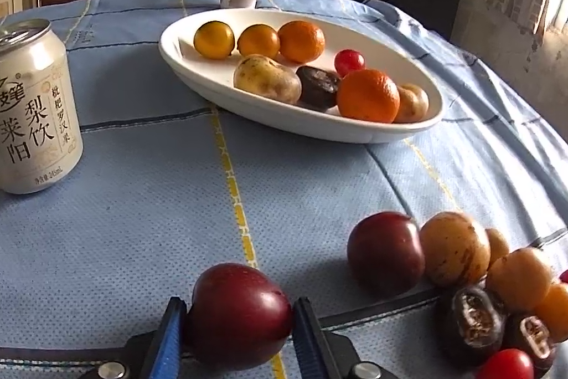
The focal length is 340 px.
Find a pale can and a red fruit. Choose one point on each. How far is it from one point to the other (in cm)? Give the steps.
Pale can: pixel (14, 87), depth ≈ 12.6 cm
Red fruit: pixel (238, 322), depth ≈ 10.7 cm
Offset in the image plane ≈ 14.3 cm
Depth offset = 12.6 − 10.7 = 1.9 cm
Distance = √(offset in the image plane² + depth offset²) = √(14.3² + 1.9²) = 14.4 cm
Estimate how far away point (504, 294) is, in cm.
13.9
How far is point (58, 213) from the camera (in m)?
0.171
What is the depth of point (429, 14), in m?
1.196
